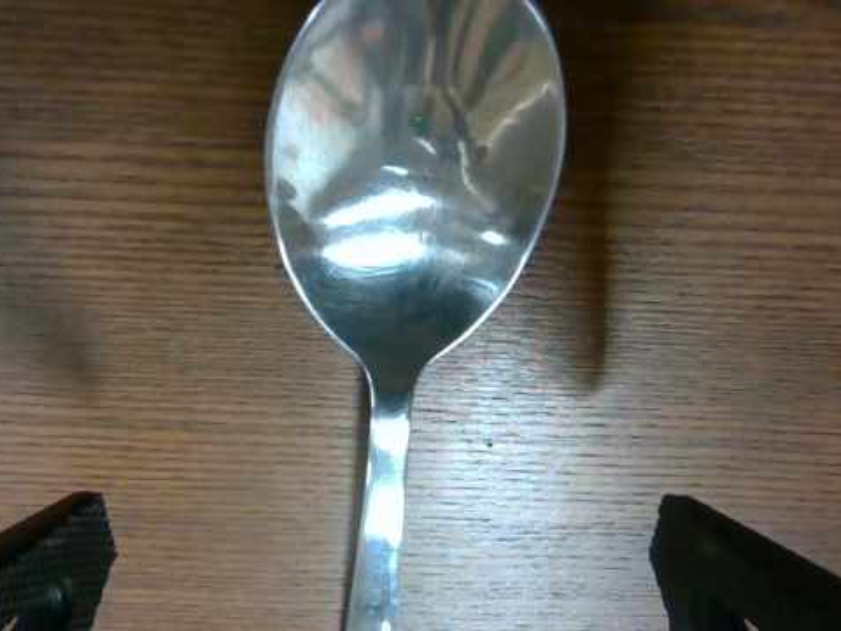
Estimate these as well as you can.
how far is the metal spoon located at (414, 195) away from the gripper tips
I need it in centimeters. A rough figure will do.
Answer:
Estimated at 5 centimeters.
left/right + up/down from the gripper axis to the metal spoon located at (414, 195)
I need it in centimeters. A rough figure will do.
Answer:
The gripper should go 1 centimeter right and 5 centimeters up.
